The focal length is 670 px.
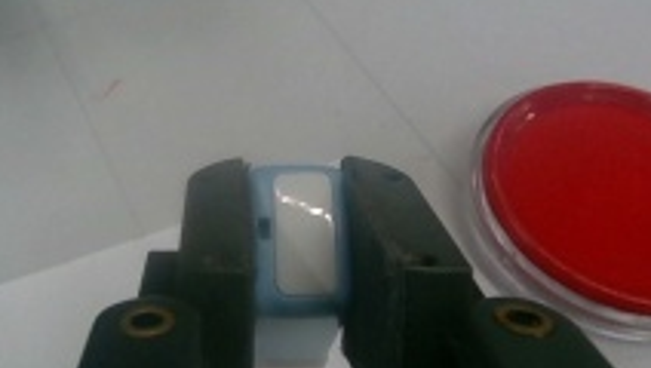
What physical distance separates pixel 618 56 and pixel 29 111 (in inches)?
7.93

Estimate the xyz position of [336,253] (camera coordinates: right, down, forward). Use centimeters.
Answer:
(0.1, 1.0, 9.3)

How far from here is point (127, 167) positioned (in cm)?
19.9

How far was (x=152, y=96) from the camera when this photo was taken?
0.709 feet

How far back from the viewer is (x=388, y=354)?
0.078 metres

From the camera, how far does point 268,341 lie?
0.097 m

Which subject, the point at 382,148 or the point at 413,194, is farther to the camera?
the point at 382,148

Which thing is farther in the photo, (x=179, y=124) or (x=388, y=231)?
(x=179, y=124)

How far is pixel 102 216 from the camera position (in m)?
0.189

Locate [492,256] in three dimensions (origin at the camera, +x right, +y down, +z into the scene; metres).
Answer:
(0.045, 0.020, 0.192)

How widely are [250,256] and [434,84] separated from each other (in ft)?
0.536

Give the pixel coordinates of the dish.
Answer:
(634, 197)

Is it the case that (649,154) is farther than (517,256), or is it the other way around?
(649,154)

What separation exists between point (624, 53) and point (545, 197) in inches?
3.37

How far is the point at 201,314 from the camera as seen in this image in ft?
0.246

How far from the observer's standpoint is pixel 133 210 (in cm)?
19.1

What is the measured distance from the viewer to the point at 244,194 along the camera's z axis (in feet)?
0.303

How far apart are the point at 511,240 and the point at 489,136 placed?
33mm
